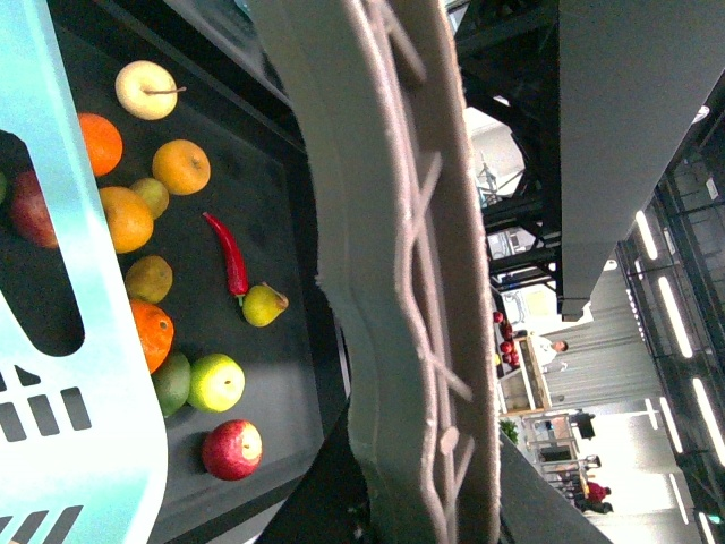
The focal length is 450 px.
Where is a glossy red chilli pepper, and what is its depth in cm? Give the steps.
Location: (231, 256)
Edge pixels: (216, 216), (243, 295)
Size in the image = sqrt((243 - 216)^2 + (295 - 216)^2) = 83 px
Physical size ≈ 14.2 cm
Depth = focal length * physical size / size in the image = 450 * 14.2 / 83 = 77.0 cm
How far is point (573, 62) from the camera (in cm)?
29.4
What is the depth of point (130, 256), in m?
0.601
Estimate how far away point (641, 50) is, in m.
0.278
